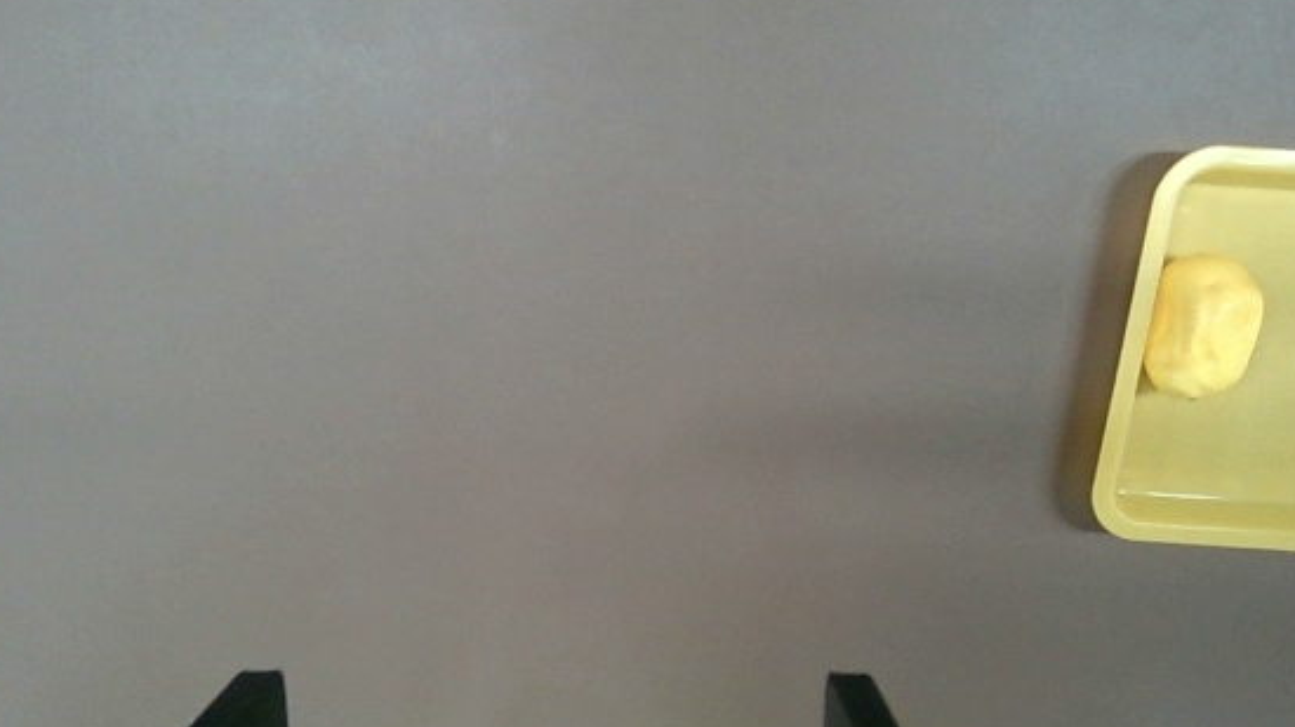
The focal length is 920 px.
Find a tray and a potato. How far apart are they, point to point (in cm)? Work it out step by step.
Tray: pixel (1270, 495), depth ~ 63.8 cm
Potato: pixel (1204, 323), depth ~ 56.6 cm
Gap in the image plane ~ 15.0 cm
Depth gap = 63.8 - 56.6 = 7.2 cm
Distance = sqrt(gap in the image plane**2 + depth gap**2) = sqrt(15.0**2 + 7.2**2) = 16.6 cm
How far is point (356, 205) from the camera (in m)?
0.615
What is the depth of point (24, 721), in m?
0.730
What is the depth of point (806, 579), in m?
0.668
